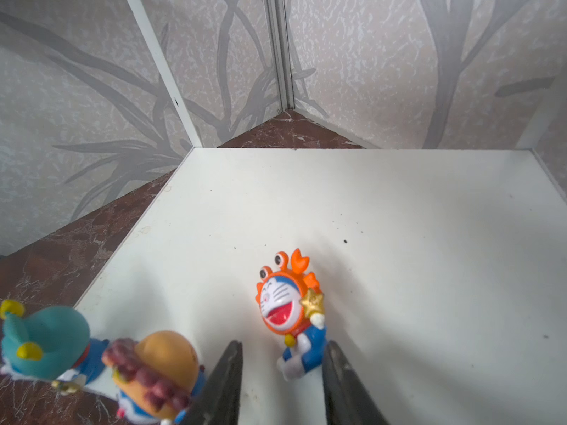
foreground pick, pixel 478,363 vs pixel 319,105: Pixel 478,363.
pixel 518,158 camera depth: 17.7 centimeters.
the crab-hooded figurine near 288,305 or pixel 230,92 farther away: Pixel 230,92.
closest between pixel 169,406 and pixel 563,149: Pixel 169,406.
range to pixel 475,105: 33.6 centimeters.
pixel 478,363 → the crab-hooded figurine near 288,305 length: 8.5 centimeters.
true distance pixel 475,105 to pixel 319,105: 33.1 centimeters.
